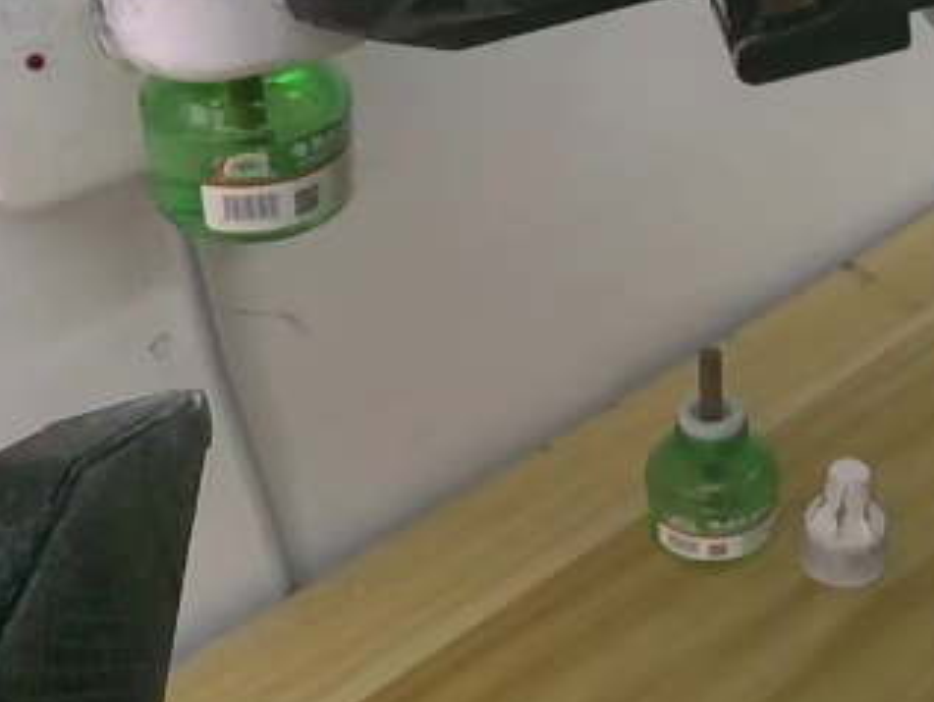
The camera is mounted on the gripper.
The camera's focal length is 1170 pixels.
What would you say the width of the small white cap near <844, 547> is? Answer in a sentence.
The estimated width of the small white cap near <844, 547> is 2.6 centimeters.
Can you tell how far the green bottle near <248, 157> is from the camera? Answer in a sentence.
The camera depth at the green bottle near <248, 157> is 21.3 centimeters.
What's the physical length of the small white cap near <844, 547>? Answer in a sentence.
The longest visible dimension of the small white cap near <844, 547> is 4.1 centimeters.
So how far away from us is the small white cap near <844, 547> in this picture? Answer in a sentence.
Along the camera's viewing axis, the small white cap near <844, 547> is 37.6 centimeters out.
